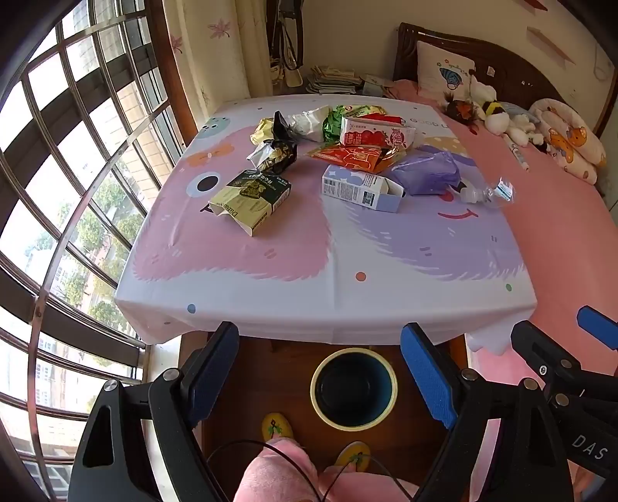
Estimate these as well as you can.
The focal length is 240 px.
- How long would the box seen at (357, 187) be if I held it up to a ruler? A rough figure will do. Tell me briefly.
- Somewhere around 107 millimeters.
